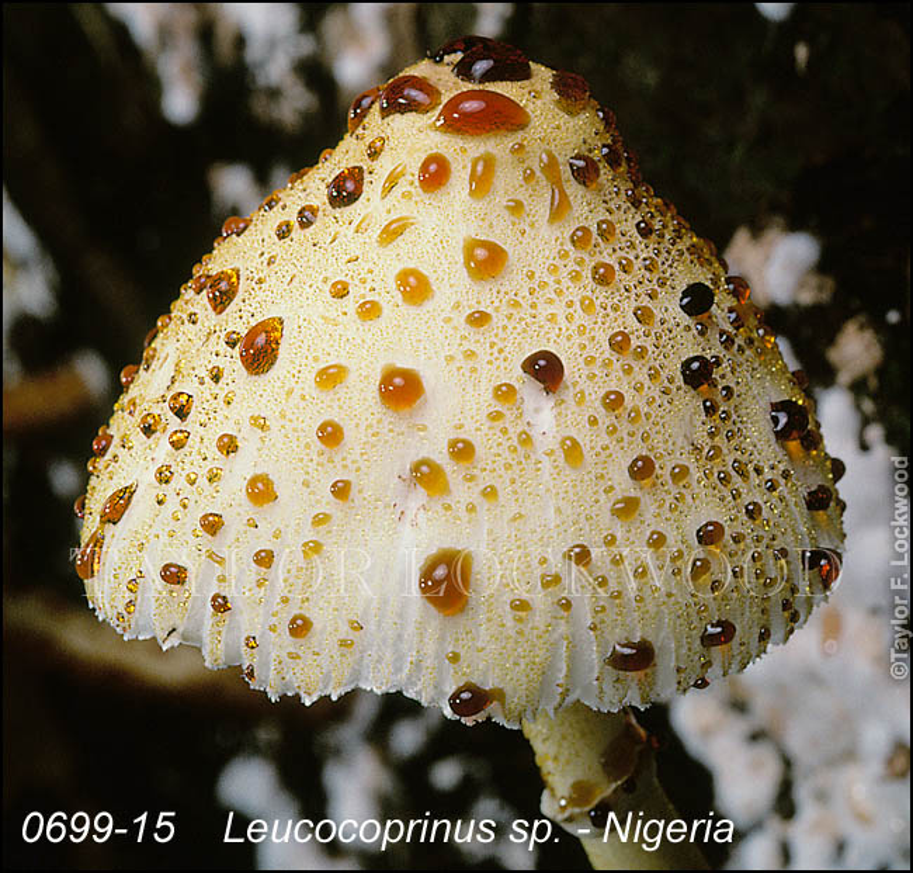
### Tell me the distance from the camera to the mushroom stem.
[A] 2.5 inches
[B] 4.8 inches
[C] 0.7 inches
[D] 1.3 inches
A

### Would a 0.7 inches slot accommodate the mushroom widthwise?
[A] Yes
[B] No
B

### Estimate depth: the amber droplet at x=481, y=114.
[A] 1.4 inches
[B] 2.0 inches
B

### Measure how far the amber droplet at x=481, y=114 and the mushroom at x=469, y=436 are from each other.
0.6 inches

